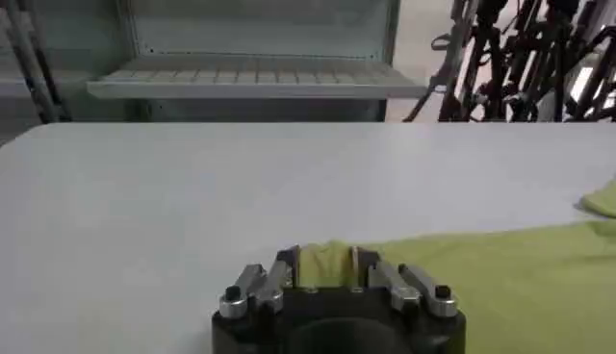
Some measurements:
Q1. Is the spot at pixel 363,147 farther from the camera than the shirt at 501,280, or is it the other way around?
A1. the spot at pixel 363,147

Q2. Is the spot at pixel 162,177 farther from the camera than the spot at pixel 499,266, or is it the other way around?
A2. the spot at pixel 162,177

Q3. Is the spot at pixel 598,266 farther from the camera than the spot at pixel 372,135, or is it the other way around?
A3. the spot at pixel 372,135

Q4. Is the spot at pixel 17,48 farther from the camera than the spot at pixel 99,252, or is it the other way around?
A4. the spot at pixel 17,48

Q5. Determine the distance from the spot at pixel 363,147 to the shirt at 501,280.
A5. 218 millimeters

